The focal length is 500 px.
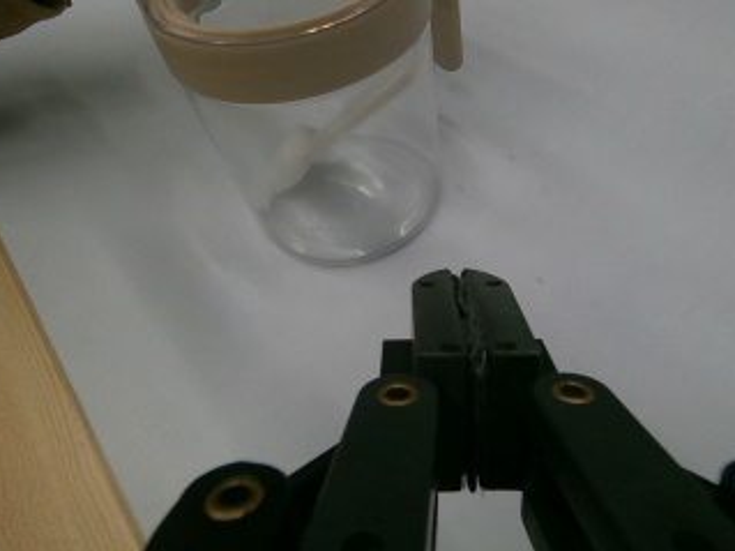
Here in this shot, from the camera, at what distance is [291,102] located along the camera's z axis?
0.13 m

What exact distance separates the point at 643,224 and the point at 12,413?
24.0 cm

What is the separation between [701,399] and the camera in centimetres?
14.4

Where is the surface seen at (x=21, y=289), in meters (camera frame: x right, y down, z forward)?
(-0.140, 0.006, 0.217)

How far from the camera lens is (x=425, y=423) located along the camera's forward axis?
0.209 ft

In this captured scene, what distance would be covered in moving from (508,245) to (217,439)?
121 mm

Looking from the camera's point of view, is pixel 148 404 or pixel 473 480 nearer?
pixel 473 480

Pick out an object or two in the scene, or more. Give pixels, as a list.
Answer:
- jar (319, 151)

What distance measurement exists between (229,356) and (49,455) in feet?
0.22

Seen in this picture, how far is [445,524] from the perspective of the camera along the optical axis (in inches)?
5.45

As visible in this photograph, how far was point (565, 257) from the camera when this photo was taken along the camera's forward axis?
0.587ft

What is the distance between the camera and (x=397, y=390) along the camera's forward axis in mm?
72

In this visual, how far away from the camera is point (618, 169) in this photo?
197mm

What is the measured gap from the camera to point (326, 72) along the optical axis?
124 mm

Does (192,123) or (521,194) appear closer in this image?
(521,194)

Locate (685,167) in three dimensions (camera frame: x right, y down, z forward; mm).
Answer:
(130, -44, 193)

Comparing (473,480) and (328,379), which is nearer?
(473,480)

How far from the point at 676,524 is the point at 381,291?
0.468ft
